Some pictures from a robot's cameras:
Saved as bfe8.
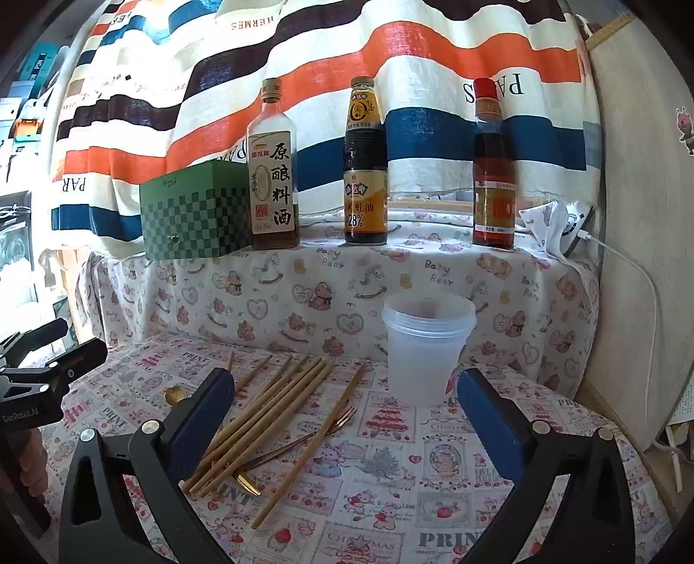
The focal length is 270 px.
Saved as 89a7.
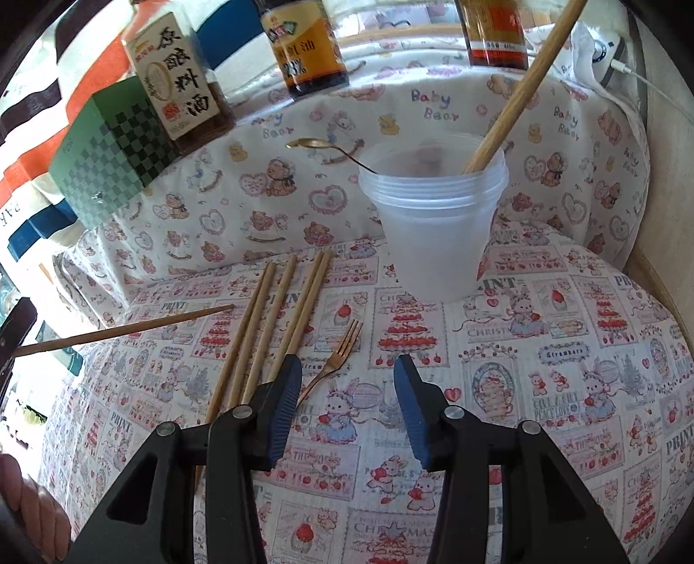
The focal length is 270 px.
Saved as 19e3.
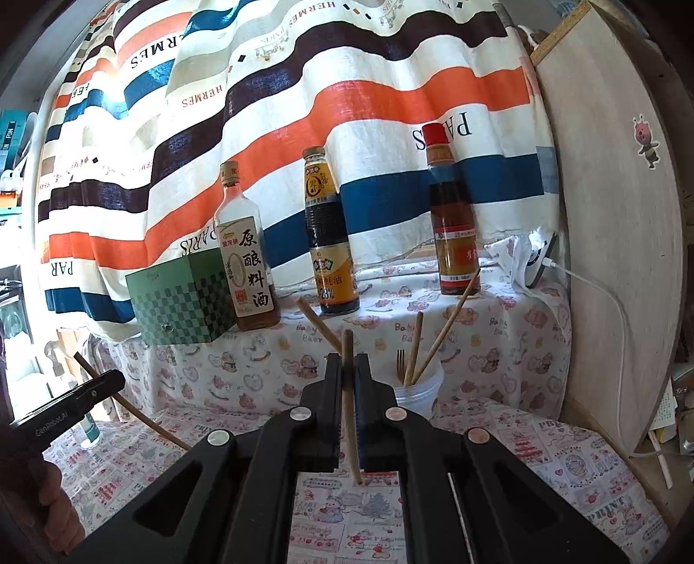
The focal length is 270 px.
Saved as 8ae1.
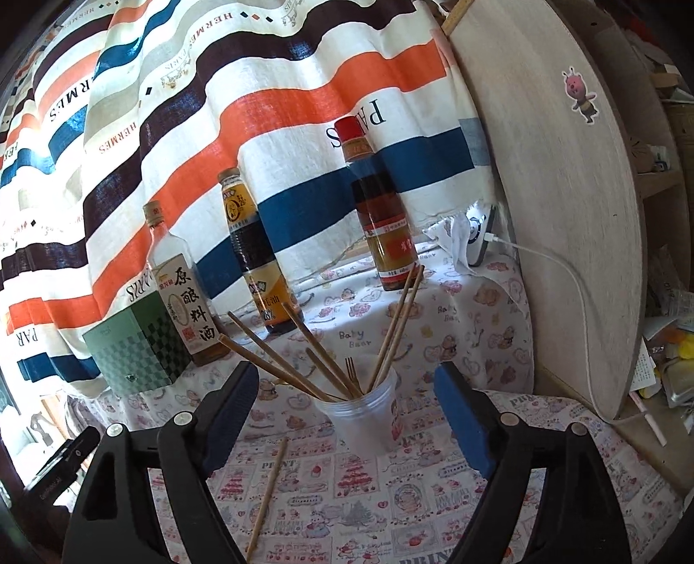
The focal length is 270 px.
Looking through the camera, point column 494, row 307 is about 13.0 inches away.
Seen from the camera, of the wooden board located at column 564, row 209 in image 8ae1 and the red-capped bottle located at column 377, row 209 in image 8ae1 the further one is the red-capped bottle.
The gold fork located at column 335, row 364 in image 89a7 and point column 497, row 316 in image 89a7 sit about 4.8 inches from each other.
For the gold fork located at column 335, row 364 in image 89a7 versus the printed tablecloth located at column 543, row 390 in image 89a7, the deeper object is the gold fork.
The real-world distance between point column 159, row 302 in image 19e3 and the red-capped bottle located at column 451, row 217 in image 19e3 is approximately 17.9 inches.
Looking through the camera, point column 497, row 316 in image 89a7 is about 6.7 inches away.
